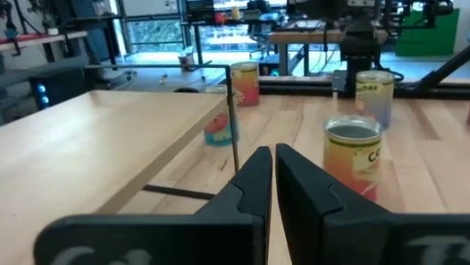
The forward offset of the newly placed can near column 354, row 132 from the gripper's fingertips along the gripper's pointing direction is 0.207 meters.
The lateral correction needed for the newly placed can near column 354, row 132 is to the right.
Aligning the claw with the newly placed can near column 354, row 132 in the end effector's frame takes 0.115 meters right and 0.085 meters down.
